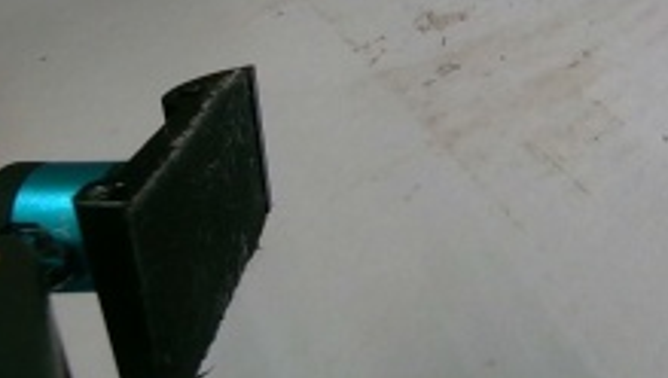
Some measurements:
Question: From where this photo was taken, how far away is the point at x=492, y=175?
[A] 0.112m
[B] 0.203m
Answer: B

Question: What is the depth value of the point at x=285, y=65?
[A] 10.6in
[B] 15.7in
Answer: A

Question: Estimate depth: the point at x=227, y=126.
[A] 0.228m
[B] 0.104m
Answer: B

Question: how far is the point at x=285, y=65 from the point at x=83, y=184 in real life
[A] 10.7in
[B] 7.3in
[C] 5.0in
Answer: B

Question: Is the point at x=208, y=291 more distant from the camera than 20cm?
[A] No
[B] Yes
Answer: A

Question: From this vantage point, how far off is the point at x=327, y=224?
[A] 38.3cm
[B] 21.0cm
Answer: B

